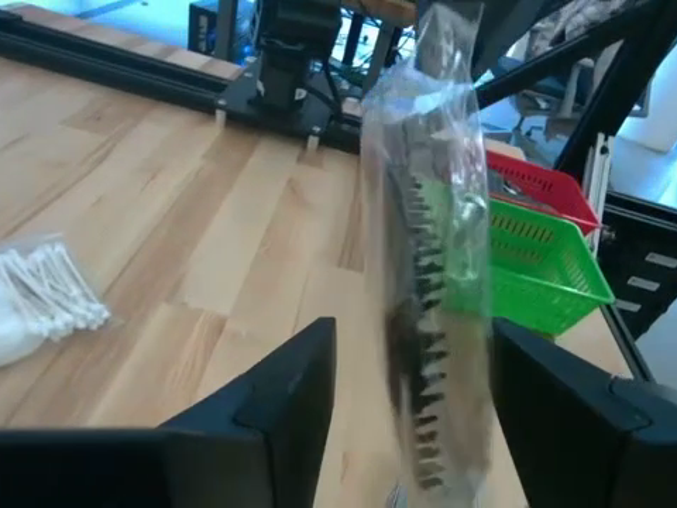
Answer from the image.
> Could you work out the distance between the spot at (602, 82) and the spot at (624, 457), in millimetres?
541
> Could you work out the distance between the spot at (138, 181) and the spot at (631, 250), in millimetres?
584
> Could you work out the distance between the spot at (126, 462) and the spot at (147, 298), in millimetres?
296
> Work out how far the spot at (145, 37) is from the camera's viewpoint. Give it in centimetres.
69.8
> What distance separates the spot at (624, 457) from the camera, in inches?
2.1
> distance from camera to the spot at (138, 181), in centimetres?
41.2
